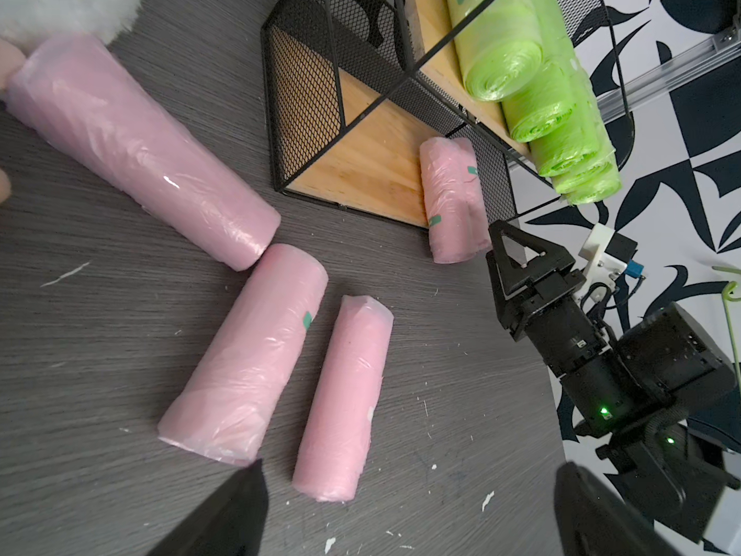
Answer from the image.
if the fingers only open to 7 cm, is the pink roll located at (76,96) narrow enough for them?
Yes
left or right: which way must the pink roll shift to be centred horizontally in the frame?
Right
